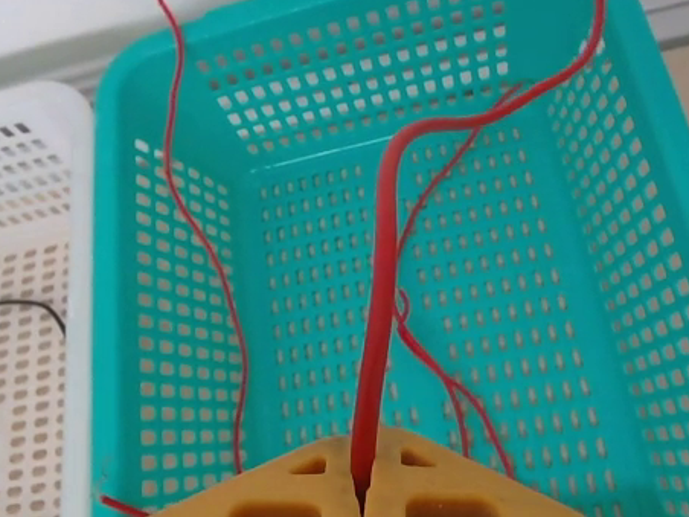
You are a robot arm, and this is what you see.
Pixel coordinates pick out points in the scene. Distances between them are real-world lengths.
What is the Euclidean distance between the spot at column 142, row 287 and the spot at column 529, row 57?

Approx. 23.8 centimetres.

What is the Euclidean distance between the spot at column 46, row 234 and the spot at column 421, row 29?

Approx. 28.4 centimetres.

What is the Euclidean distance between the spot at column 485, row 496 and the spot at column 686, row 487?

Approx. 23.3 centimetres.

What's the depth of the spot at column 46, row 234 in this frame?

Approx. 41.4 centimetres.

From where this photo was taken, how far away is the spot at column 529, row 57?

Approx. 32.7 centimetres.

